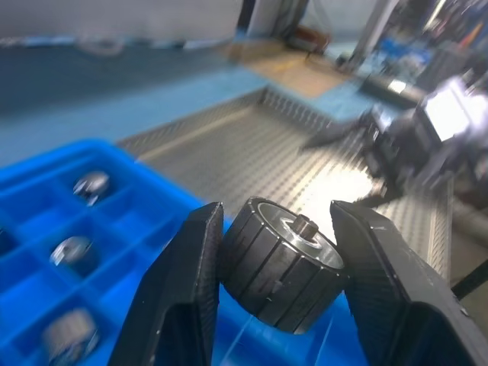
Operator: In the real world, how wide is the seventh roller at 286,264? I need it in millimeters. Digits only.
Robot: 36
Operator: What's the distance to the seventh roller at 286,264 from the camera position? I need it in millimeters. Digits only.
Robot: 78
